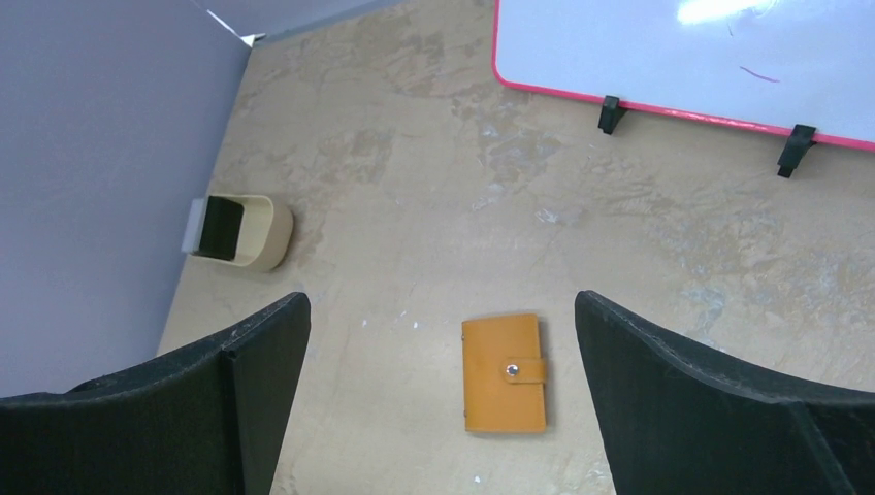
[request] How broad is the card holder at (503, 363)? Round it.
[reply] 8 cm.
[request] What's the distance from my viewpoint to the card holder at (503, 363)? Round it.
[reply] 41 cm.
